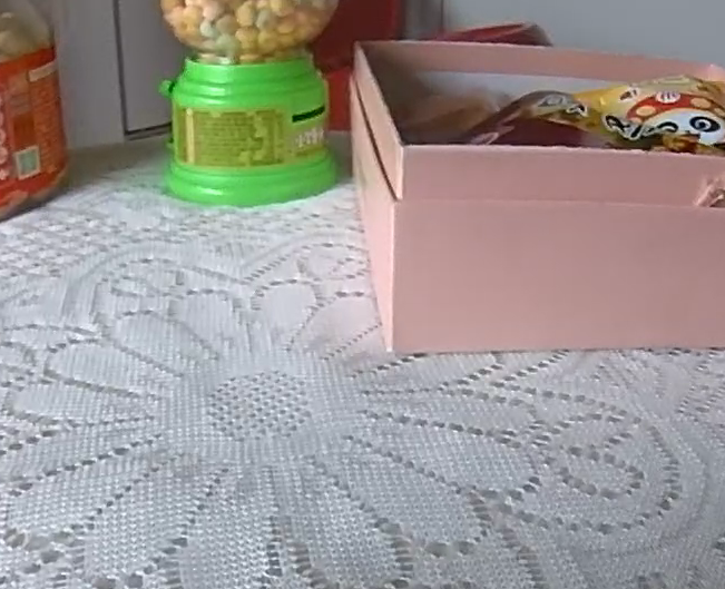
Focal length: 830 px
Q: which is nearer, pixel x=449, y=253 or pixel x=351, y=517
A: Pixel x=351, y=517
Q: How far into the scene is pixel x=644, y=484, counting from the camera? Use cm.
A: Approximately 20.1 centimetres
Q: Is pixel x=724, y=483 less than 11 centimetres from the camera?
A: No
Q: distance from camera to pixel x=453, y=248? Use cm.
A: Approximately 24.3 centimetres
